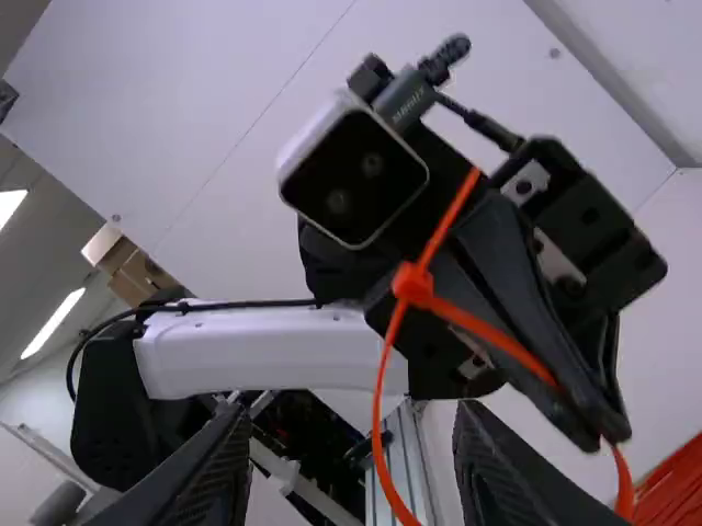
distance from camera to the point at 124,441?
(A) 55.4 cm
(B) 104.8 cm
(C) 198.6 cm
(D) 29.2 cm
(D)
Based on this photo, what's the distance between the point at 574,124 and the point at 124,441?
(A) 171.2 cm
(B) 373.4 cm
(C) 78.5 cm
(C)
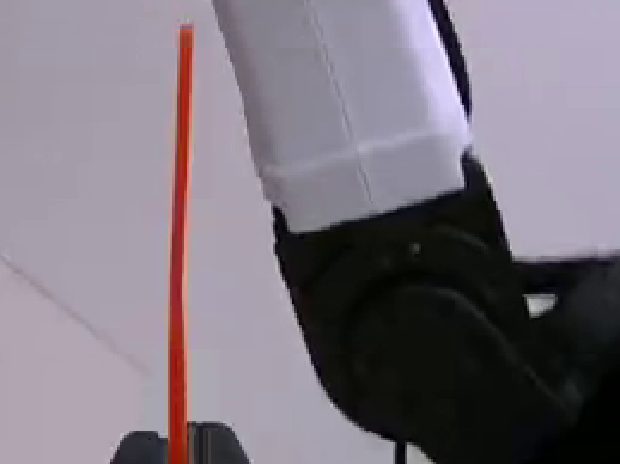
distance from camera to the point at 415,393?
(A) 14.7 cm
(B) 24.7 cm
(B)
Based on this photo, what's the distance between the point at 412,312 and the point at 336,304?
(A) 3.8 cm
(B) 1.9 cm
(B)
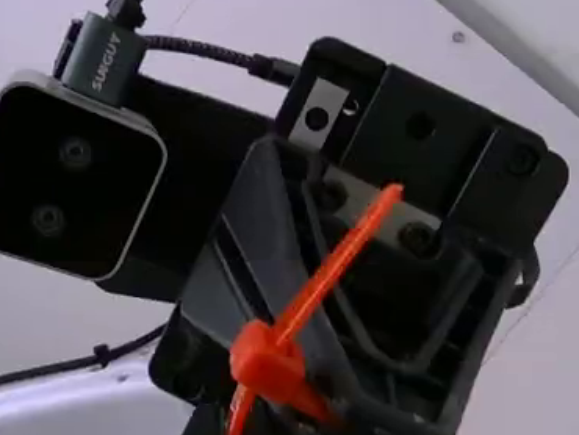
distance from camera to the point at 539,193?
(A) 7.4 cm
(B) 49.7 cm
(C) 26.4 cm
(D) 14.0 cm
(D)
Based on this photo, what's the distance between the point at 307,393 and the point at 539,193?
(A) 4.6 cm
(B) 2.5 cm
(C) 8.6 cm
(C)
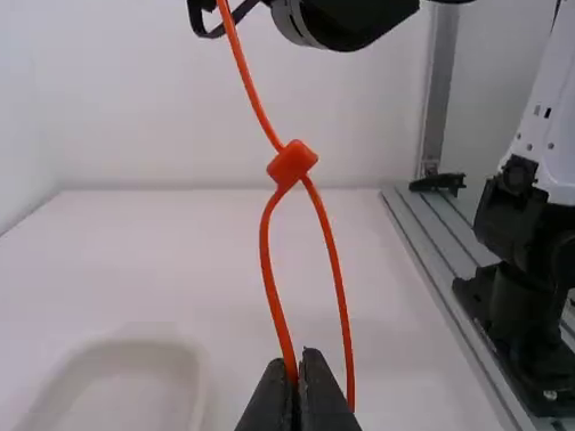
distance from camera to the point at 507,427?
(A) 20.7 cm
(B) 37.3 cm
(B)
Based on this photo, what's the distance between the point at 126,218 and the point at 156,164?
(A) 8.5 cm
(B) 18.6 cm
(B)
